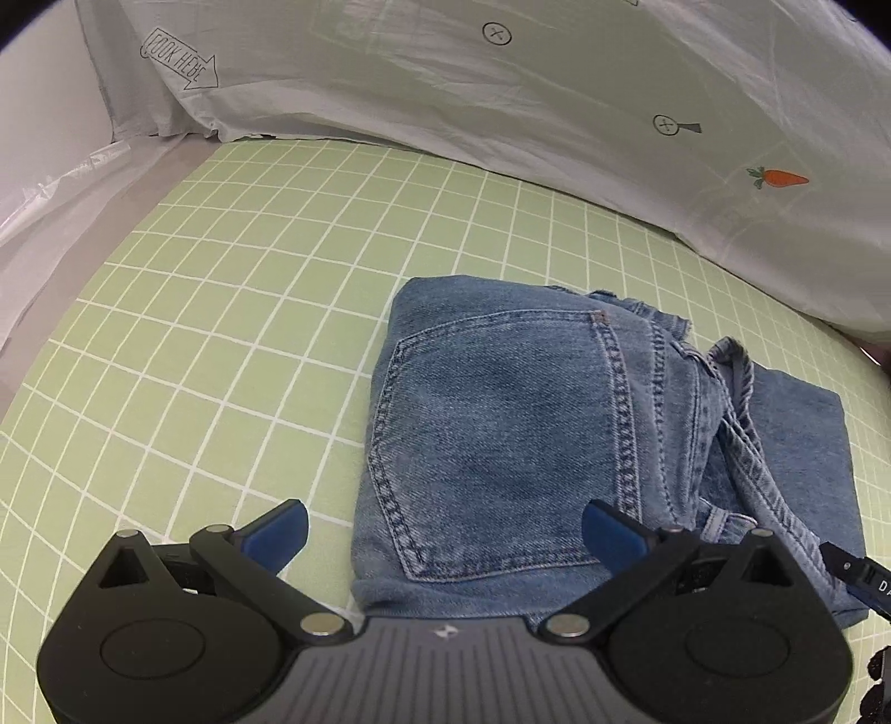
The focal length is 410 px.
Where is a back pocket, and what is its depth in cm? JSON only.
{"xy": [505, 423], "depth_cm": 20.5}
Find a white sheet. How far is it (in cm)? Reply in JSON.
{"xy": [675, 114], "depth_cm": 29.7}
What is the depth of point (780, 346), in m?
0.371
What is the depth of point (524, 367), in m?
0.209
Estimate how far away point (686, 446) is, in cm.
22.7
